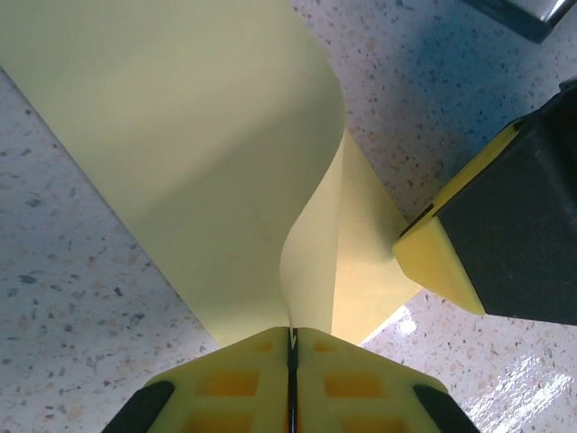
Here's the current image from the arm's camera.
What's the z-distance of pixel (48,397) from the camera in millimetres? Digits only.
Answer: 120
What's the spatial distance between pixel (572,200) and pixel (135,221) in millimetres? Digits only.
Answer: 135
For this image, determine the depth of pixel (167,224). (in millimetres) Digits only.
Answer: 132
